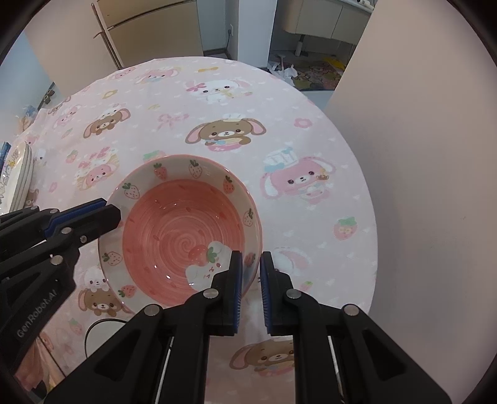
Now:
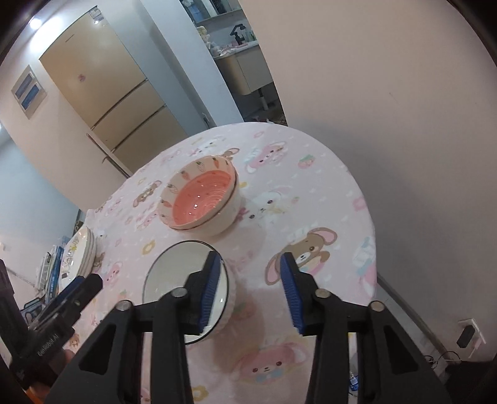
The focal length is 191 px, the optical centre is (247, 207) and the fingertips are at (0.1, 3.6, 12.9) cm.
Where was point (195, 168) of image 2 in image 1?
[183, 167]
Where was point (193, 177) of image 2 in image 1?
[172, 179]
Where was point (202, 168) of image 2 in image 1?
[197, 174]
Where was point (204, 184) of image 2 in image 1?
[189, 193]
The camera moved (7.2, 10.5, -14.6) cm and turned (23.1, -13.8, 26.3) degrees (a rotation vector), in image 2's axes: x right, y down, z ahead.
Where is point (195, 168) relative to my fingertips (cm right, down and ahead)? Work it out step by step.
Same point in image 1: (183, 167)
Lens distortion: small
With the camera's turn undone = (183, 167) rotated by (-23.1, 13.8, -26.3) degrees = (236, 264)
Parallax in y = 264 - 168 = 96 px
Pixels from centre = 264 - 207 = 57 px
Depth = (focal length * move down - pixels from centre * move ahead) / parallax = (191 * 10.5 - 57 * (-14.6)) / 96 = (2005.5 - (-832.2)) / 96 = 2837.7 / 96 = 29.6 cm
Right of the camera ≈ -8.4 cm
Down from the camera ≈ -6.2 cm
From the fingertips = (right, down, depth) - fingertips = (-8.4, -6.2, 29.6) - (0.1, 3.6, 12.9) = (-8.5, -9.8, 16.7) cm
Would the fingertips close on that exact spot? no
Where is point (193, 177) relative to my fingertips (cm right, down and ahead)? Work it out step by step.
Same point in image 1: (172, 179)
Lens distortion: small
With the camera's turn undone = (172, 179) rotated by (-23.1, 13.8, -26.3) degrees = (231, 280)
Parallax in y = 280 - 177 = 103 px
Pixels from centre = 280 - 207 = 73 px
Depth = (focal length * move down - pixels from centre * move ahead) / parallax = (191 * 10.5 - 73 * (-14.6)) / 103 = (2005.5 - (-1065.8)) / 103 = 3071.3 / 103 = 29.8 cm
Right of the camera ≈ -8.8 cm
Down from the camera ≈ -4.8 cm
From the fingertips = (right, down, depth) - fingertips = (-8.8, -4.8, 29.8) - (0.1, 3.6, 12.9) = (-8.9, -8.4, 16.9) cm
Would the fingertips close on that exact spot? no
